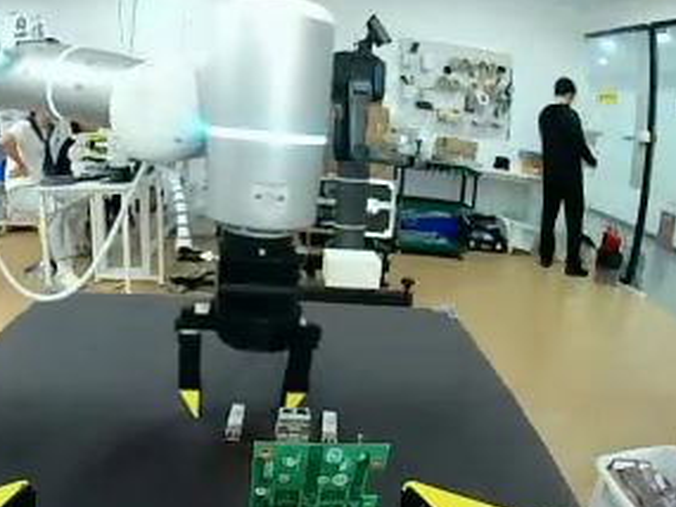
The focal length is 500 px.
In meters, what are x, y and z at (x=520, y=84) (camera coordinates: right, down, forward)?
(1.773, -1.612, 4.342)

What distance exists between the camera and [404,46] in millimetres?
4167

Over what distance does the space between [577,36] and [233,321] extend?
513.1 cm

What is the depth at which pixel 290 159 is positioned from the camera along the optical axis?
1.233 ft

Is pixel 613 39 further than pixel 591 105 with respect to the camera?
No

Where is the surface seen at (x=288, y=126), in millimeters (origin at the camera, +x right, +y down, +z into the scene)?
(-35, -95, 367)

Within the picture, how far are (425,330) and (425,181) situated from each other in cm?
379.5

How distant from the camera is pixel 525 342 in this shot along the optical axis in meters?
2.530

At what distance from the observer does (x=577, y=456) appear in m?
1.620

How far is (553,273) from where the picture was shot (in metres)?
3.851

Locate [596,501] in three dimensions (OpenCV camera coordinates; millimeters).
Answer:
(820, 693, 1229)

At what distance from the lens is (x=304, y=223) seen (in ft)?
1.329

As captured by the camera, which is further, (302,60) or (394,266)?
(394,266)

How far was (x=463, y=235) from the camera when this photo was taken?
415.1 centimetres

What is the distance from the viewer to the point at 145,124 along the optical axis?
402 millimetres

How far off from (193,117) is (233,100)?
65 millimetres

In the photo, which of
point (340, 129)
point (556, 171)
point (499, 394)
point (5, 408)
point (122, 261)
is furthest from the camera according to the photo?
point (556, 171)

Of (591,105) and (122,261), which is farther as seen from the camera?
(591,105)

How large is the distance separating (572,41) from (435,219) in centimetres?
245.5

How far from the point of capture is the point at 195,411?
443 mm

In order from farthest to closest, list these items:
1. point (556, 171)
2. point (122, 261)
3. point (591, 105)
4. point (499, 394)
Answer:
point (591, 105) > point (556, 171) > point (122, 261) > point (499, 394)

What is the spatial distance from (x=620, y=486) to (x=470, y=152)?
3653 millimetres

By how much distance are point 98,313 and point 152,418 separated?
295mm
